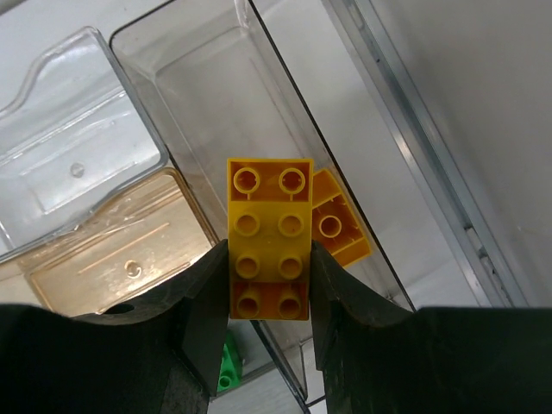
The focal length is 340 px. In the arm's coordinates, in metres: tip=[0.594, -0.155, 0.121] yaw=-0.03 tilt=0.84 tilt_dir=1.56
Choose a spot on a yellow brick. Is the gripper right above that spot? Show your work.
Yellow brick: at (269, 220)
Where the gripper would land: (270, 248)
Gap right in the picture ≈ 0.001 m
Gap up in the picture ≈ 0.014 m
Picture right, in the arm's axes = (cos(yaw), sin(yaw)) = (cos(-0.03), sin(-0.03)) = (1.000, -0.030)
Picture up, in the arm's axes = (-sin(yaw), cos(yaw)) = (0.030, 1.000)
Move = gap right × picture right + gap up × picture up = 0.001 × (1.000, -0.030) + 0.014 × (0.030, 1.000) = (0.001, 0.014) m
New position = tip + move = (0.594, -0.155) + (0.001, 0.014) = (0.595, -0.141) m
Length of the move = √(0.001² + 0.014²) = 0.014 m
Lined up (within 0.02 m)? 0.014 < 0.02, so yes
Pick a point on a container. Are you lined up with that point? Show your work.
Container: at (194, 82)
Where the gripper would land: (270, 248)
Gap right in the picture ≈ -0.059 m
Gap up in the picture ≈ 0.101 m
Picture right, in the arm's axes = (cos(yaw), sin(yaw)) = (cos(-0.03), sin(-0.03)) = (1.000, -0.030)
Picture up, in the arm's axes = (-sin(yaw), cos(yaw)) = (0.030, 1.000)
Move = gap right × picture right + gap up × picture up = -0.059 × (1.000, -0.030) + 0.101 × (0.030, 1.000) = (-0.056, 0.103) m
New position = tip + move = (0.594, -0.155) + (-0.056, 0.103) = (0.538, -0.052) m
Length of the move = √((-0.056)² + 0.103²) = 0.117 m
Lined up (within 0.02 m)? 0.117 ≥ 0.02, so no
